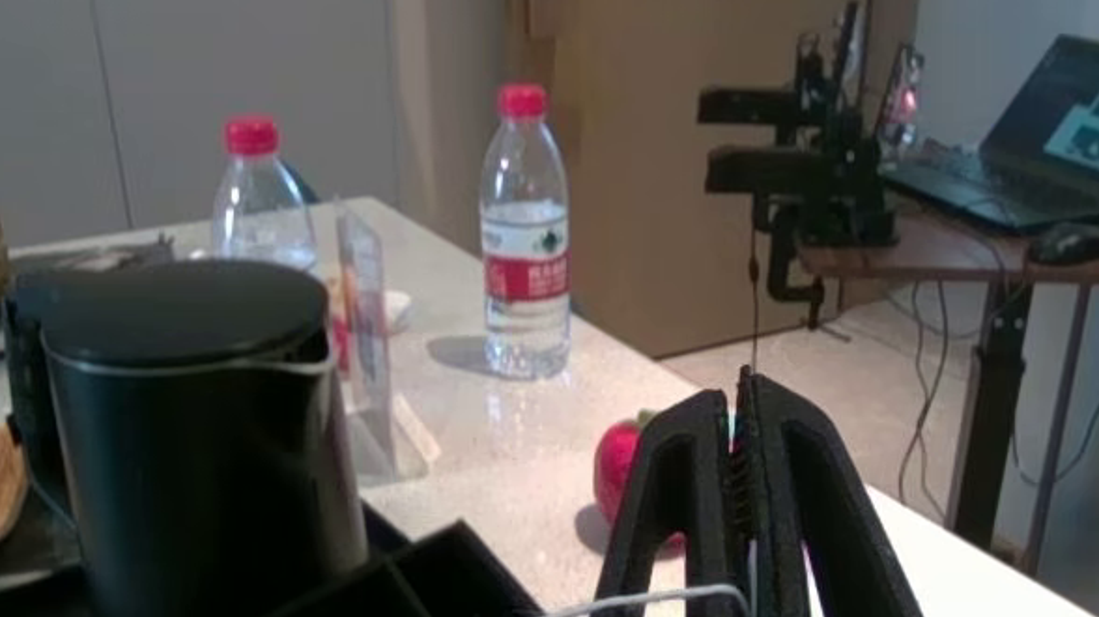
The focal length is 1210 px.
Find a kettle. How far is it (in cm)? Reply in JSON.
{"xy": [191, 468], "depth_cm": 50.2}
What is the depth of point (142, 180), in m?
2.171
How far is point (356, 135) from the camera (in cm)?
237.6
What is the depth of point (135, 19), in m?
2.049
